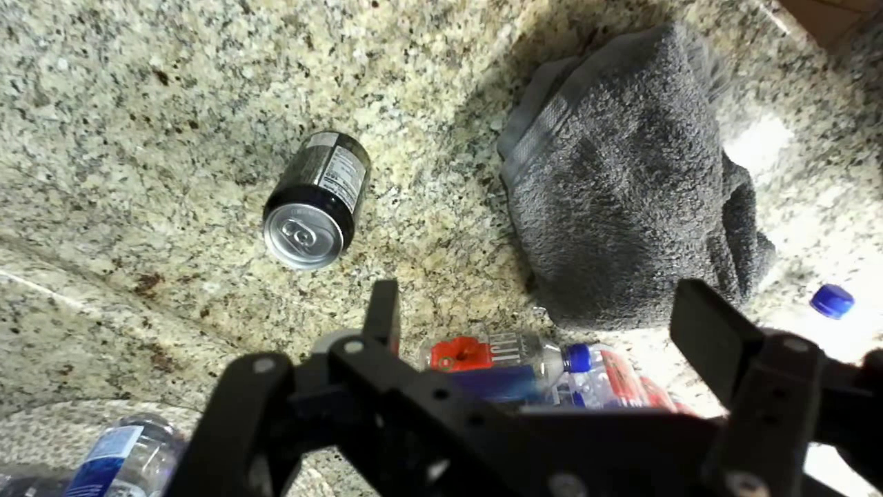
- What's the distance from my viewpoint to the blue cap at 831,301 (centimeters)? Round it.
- 49 centimeters
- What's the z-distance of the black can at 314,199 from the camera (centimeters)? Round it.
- 34 centimeters
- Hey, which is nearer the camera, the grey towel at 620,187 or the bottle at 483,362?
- the grey towel
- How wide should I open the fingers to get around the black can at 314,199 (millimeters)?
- 59 millimeters
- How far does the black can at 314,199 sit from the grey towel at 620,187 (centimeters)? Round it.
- 22 centimeters
